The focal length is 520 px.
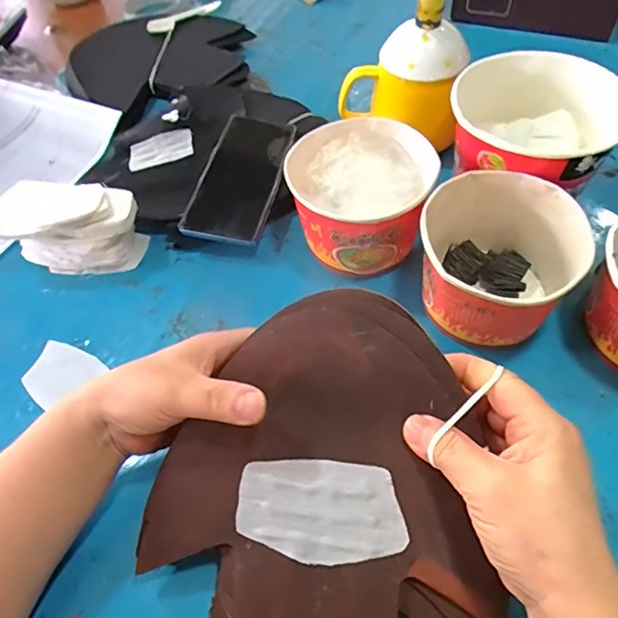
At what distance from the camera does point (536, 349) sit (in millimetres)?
398

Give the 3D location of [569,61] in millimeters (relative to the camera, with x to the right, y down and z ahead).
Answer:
(213, -203, 428)

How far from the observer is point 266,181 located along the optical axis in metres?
0.484

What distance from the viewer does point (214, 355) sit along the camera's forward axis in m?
0.318

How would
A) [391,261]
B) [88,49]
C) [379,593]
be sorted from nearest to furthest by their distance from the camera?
1. [379,593]
2. [391,261]
3. [88,49]

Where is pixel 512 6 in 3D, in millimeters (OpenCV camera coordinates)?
(244, -364, 629)

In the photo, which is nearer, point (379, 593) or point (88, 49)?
point (379, 593)

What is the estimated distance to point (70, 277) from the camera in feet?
1.573

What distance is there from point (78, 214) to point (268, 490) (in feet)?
0.950

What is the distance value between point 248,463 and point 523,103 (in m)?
0.377

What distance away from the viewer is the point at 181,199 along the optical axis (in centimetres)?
48.1

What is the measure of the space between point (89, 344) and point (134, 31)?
426 mm

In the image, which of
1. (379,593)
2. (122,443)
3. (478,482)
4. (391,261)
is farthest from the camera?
(391,261)

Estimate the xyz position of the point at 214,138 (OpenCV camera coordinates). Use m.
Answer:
(-0.096, -0.173, 0.532)

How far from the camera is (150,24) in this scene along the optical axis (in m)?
0.648

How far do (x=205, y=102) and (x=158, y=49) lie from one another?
130 millimetres

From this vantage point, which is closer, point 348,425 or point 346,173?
point 348,425

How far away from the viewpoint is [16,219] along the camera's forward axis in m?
0.449

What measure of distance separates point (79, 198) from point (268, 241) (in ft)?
0.543

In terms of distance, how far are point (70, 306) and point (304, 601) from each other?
0.315 meters

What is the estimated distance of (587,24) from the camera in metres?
0.600

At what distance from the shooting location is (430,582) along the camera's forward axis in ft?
0.913

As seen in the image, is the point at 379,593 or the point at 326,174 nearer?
the point at 379,593
